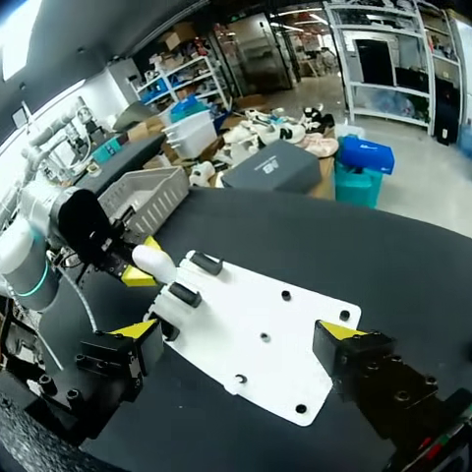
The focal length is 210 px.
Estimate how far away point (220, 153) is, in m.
1.146
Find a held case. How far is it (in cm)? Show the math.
Location: (153, 260)
Endpoints: (148, 274), (163, 251)
Span in the image = √((163 − 148)² + (274 − 251)²) = 27 px
Real span ≈ 2.9 cm
Distance = focal length × real span ÷ span in the image = 210 × 2.9 ÷ 27 = 22.6 cm
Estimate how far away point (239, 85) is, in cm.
276.9
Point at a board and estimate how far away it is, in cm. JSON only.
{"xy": [264, 339], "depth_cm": 23.3}
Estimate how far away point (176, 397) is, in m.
0.224
